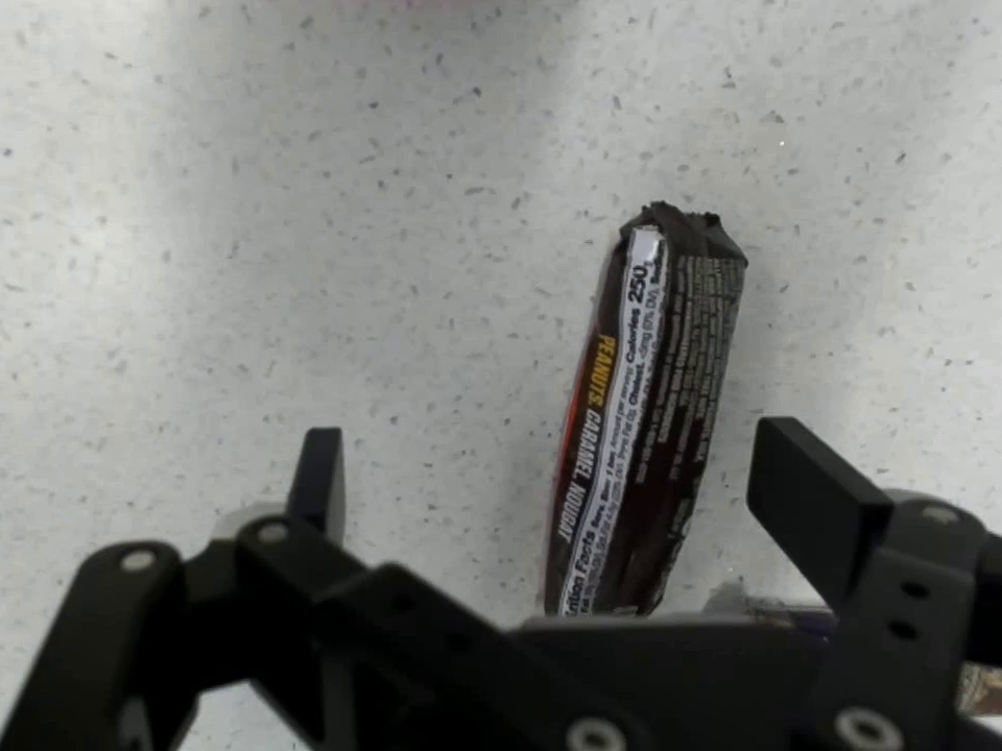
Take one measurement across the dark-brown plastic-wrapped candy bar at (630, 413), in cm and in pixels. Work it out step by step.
Actual span ~ 3.6 cm
Edge pixels: (571, 401), (711, 431)
Span in the image = sqrt((711 - 571)**2 + (431 - 401)**2) = 143 px
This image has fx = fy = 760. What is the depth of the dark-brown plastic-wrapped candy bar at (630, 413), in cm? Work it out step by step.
Distance = focal length * actual span / span in the image = 760 * 3.6 / 143 = 19.1 cm
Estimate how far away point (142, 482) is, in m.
0.21
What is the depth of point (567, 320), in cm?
20.7
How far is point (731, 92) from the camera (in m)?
0.19
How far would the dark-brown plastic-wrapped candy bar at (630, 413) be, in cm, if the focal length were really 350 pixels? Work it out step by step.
Distance = focal length * actual span / span in the image = 350 * 3.6 / 143 = 8.8 cm
